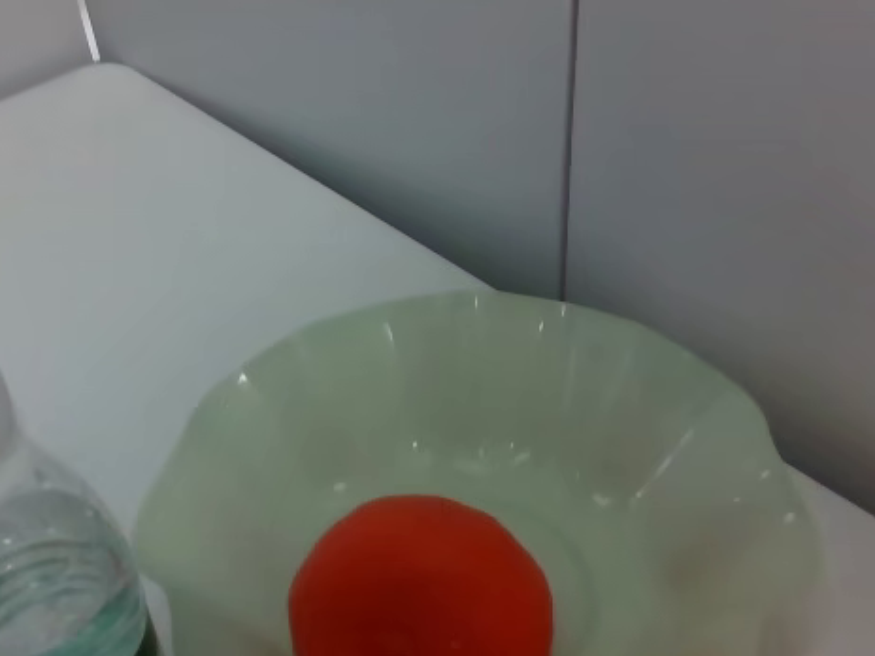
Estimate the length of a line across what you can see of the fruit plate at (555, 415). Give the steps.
Physical size: about 20.7 cm
Opposite edges: (176, 625), (780, 460)
Apparent size = sqrt((780 - 176)^2 + (625 - 460)^2) = 626 px
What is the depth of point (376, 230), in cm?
59.3
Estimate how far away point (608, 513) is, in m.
0.425
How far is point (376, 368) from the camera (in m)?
0.448
